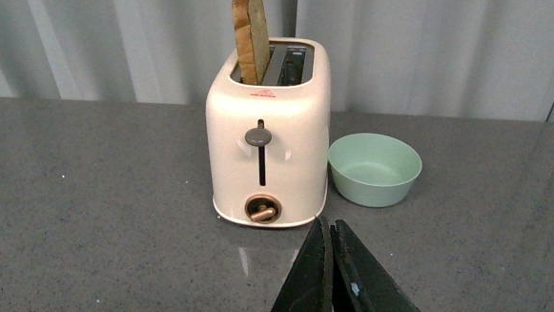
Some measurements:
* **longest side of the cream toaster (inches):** 7.3
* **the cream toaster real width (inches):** 4.8
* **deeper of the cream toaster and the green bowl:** green bowl
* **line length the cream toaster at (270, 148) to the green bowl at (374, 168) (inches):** 9.1
